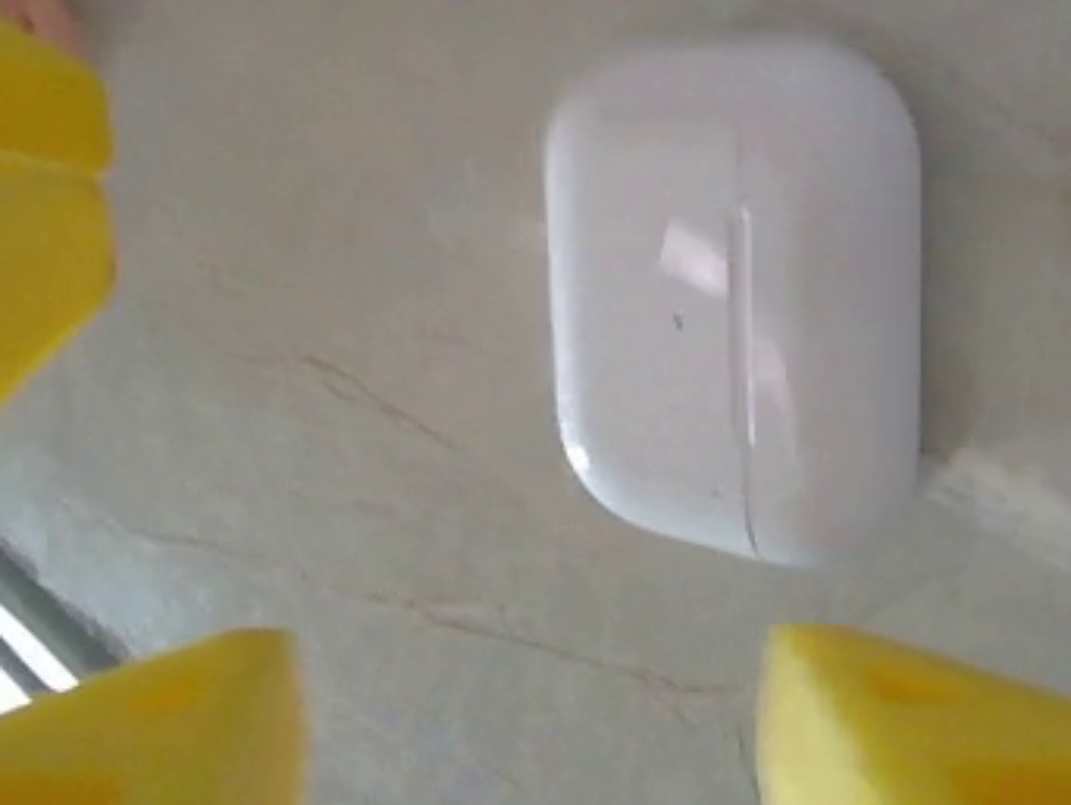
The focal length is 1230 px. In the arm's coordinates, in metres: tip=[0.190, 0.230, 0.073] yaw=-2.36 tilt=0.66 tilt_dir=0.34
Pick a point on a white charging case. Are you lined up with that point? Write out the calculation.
White charging case: pixel (728, 183)
Where the gripper would land if it went straight down: (785, 480)
Error right in the picture ≈ -0.008 m
Error up in the picture ≈ 0.032 m
Picture right, in the arm's axes = (cos(yaw), sin(yaw)) = (cos(-2.36), sin(-2.36)) = (-0.710, -0.704)
Picture up, in the arm's axes = (-sin(yaw), cos(yaw)) = (0.704, -0.710)
Move = error right × picture right + error up × picture up = -0.008 × (-0.710, -0.704) + 0.032 × (0.704, -0.710) = (0.028, -0.017) m
New position = tip + move = (0.190, 0.230) + (0.028, -0.017) = (0.218, 0.213) m
Distance to move = √(0.028² + (-0.017)²) = 0.033 m
Lined up (within 0.02 m)? 0.033 ≥ 0.02, so no
